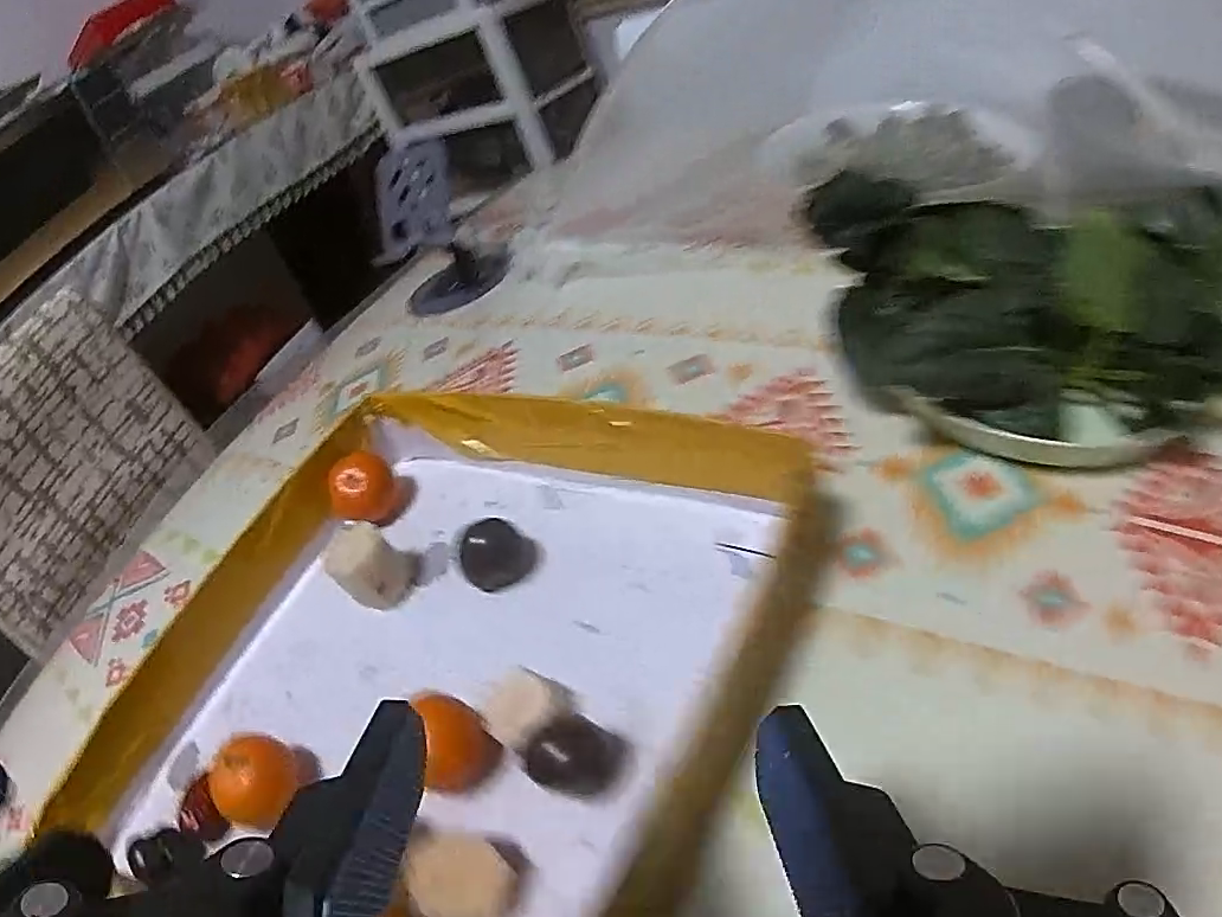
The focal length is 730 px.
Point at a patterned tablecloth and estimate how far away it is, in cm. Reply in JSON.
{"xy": [1191, 613], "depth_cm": 18.0}
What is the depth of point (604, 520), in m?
0.294
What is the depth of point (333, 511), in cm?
34.5
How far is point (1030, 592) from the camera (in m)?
0.212
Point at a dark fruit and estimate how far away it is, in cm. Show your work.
Pixel: (495, 553)
Endpoints: (466, 526), (521, 582)
Apparent size = √((521 − 466)² + (582 − 526)²) = 78 px
Actual size ≈ 3.0 cm
Distance from the camera = focal length × actual size ÷ apparent size = 730 × 3.0 ÷ 78 = 28.1 cm
